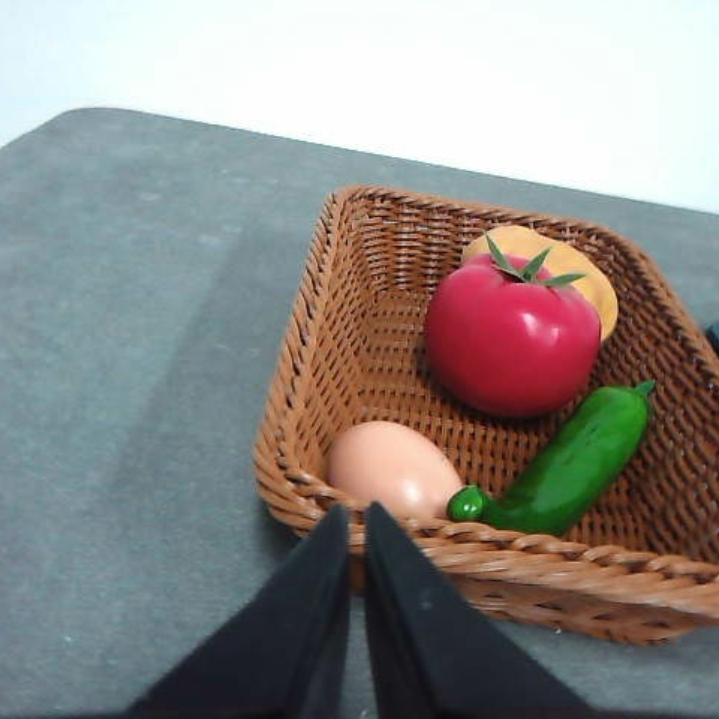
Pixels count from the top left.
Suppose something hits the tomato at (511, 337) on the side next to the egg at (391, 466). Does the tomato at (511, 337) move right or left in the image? right
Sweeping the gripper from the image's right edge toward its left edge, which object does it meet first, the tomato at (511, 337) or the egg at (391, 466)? the tomato
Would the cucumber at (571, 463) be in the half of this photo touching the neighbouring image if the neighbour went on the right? yes
